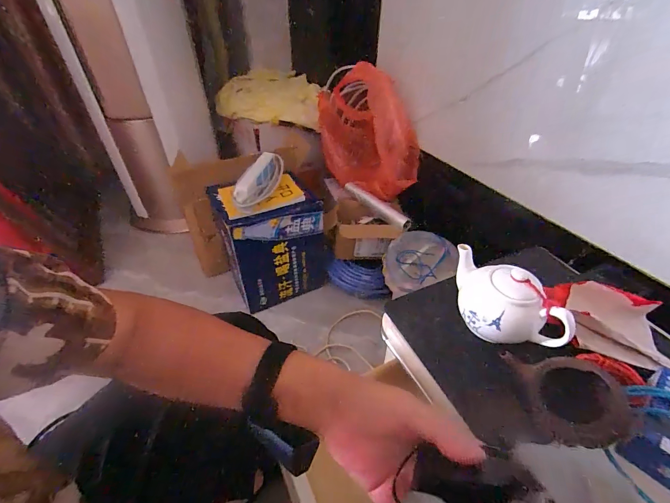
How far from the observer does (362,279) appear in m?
0.98

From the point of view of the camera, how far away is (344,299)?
1010mm

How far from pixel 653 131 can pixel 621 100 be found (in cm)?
9.1

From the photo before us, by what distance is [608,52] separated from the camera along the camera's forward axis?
1.945ft

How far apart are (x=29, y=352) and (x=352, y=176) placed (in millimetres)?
1007

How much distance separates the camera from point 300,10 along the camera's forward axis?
128.3cm

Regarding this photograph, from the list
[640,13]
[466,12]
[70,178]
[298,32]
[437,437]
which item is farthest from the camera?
[298,32]

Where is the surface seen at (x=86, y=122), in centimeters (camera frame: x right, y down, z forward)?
(-84.6, -44.0, 112.3)

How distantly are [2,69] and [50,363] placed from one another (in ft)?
4.26

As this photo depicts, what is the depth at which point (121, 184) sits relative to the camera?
1.23m

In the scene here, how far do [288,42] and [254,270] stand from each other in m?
1.12

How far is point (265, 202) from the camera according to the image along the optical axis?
831 millimetres

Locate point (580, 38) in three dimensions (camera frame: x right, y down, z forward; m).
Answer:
(0.440, -0.382, 0.593)

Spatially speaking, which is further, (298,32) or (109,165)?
(298,32)

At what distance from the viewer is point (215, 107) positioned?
132.9 centimetres

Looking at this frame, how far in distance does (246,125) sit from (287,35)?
51.0 centimetres

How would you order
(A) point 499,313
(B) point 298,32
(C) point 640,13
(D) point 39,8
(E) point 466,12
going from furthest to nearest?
(B) point 298,32
(D) point 39,8
(E) point 466,12
(C) point 640,13
(A) point 499,313

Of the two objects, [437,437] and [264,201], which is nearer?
[437,437]

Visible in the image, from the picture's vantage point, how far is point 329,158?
46.43 inches

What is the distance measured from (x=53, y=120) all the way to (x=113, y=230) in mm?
406

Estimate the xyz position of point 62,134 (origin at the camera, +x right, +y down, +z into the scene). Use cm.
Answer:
(-93.1, -40.0, 112.9)

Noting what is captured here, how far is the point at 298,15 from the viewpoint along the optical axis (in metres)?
1.31
